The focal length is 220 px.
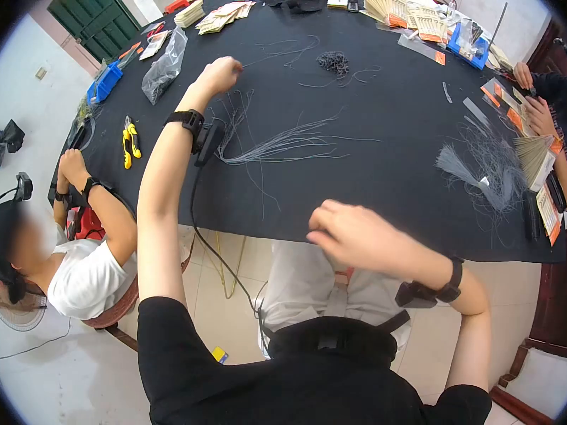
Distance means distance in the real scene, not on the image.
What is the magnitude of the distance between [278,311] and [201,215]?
10.53 inches

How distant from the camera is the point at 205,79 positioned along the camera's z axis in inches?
11.50

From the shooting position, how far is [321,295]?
47.9 cm

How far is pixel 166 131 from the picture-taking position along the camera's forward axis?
0.826 ft

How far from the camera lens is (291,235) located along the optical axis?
33.9cm

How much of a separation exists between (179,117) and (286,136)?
0.19 m

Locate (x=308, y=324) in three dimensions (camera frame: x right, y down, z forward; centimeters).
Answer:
(5.2, 24.1, 42.3)

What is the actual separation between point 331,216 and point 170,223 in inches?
7.52

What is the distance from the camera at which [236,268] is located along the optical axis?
1.07 metres

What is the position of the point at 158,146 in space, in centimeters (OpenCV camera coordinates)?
(-16.5, -8.8, 24.5)

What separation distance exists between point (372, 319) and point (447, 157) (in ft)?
1.21

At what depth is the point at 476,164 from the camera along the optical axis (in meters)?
0.30

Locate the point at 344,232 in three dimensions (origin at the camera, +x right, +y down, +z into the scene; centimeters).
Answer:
(6.4, 2.2, 22.4)

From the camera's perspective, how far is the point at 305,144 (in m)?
0.36

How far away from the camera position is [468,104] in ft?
1.05

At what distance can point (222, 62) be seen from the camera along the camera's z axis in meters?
0.31
